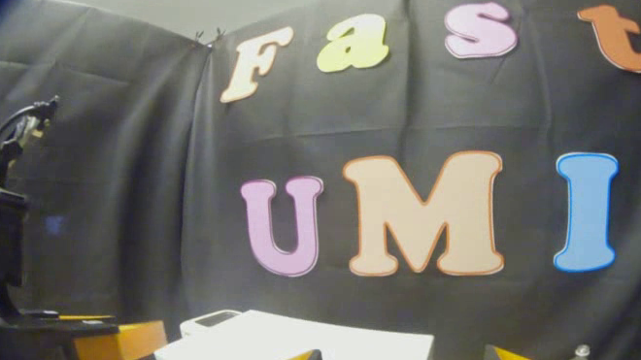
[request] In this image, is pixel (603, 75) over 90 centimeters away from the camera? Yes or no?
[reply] no
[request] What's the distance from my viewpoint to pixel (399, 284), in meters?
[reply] Approximately 0.645 meters.
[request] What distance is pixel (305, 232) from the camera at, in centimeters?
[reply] About 75.7 centimeters from the camera.
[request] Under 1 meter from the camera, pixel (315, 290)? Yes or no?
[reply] yes
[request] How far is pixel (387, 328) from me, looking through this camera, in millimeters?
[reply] The depth is 641 millimeters.
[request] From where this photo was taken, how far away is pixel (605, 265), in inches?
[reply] I'd say 17.3 inches.
